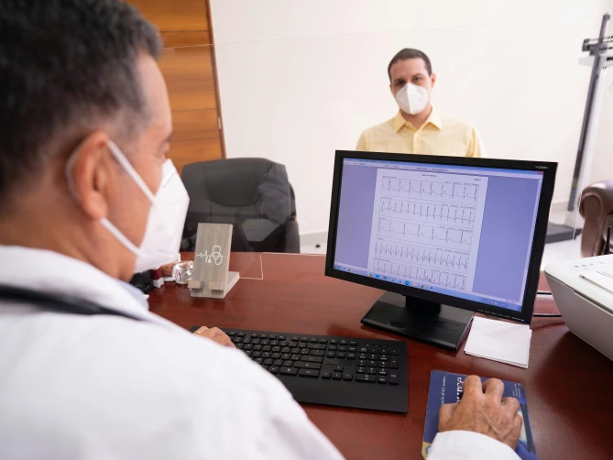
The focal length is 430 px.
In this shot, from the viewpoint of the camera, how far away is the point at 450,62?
210 centimetres

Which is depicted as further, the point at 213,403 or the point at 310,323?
the point at 310,323

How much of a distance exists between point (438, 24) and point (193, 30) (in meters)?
1.88

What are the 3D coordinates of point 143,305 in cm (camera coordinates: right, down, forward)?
(-21, 10, 56)

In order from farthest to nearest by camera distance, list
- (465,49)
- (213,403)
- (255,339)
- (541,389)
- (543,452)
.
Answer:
1. (465,49)
2. (255,339)
3. (541,389)
4. (543,452)
5. (213,403)

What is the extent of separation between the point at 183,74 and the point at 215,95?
0.65 ft

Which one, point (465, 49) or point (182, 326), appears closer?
point (182, 326)

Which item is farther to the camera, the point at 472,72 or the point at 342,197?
the point at 472,72

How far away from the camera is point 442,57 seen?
2.10m

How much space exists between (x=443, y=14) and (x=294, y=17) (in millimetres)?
1190

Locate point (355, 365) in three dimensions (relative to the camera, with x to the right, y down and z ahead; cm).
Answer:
(10, 27, 87)

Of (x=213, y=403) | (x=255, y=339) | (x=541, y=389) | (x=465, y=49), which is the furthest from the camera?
(x=465, y=49)

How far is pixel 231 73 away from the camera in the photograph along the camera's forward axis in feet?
7.27

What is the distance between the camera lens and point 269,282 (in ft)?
4.21

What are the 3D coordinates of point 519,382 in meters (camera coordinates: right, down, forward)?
(0.41, 0.29, 0.81)

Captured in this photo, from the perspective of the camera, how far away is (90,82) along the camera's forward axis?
453 mm

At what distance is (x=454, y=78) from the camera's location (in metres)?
2.14

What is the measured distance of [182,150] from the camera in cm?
184

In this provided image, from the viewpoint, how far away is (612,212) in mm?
2537

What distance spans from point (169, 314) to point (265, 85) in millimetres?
1482

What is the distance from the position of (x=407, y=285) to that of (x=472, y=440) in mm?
414

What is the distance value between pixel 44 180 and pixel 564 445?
0.82 m

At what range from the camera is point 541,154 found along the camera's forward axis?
2061mm
